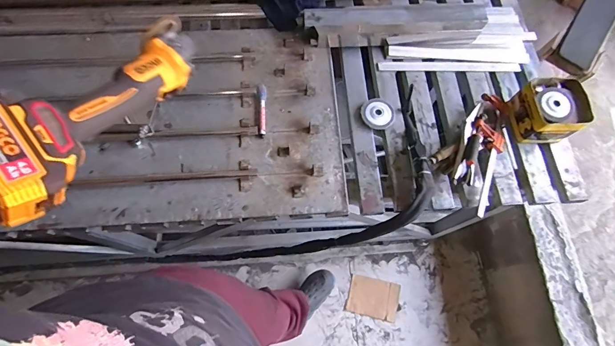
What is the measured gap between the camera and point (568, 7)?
157.9cm

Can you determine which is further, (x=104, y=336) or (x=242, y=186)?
(x=242, y=186)

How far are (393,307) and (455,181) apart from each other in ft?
3.053

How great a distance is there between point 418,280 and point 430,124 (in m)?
0.942

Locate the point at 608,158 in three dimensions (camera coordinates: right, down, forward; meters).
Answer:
(1.256, -0.058, 1.418)

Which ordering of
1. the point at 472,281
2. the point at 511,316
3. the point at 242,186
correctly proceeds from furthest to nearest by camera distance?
the point at 472,281
the point at 511,316
the point at 242,186

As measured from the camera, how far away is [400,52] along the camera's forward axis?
2.776 ft

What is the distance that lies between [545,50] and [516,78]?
61.0 cm

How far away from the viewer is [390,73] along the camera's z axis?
0.837m

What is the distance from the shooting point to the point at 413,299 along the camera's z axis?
4.827ft

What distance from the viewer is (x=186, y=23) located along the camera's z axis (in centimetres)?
83.6

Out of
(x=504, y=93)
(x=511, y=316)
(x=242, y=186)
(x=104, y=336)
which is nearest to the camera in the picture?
(x=104, y=336)

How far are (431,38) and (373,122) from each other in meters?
0.275

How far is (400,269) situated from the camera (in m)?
1.518

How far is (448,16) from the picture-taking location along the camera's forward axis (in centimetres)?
80.2

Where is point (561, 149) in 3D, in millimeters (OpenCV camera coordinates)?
(581, -54, 778)

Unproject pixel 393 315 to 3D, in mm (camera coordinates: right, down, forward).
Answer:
(363, 605, 1442)

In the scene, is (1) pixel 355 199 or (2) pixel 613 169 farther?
(2) pixel 613 169

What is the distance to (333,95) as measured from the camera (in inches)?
31.12

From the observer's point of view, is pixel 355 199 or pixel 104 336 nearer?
pixel 104 336

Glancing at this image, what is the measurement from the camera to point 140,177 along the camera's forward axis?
710 millimetres

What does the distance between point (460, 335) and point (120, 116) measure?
156.0 cm

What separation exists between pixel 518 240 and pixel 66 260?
5.535 ft
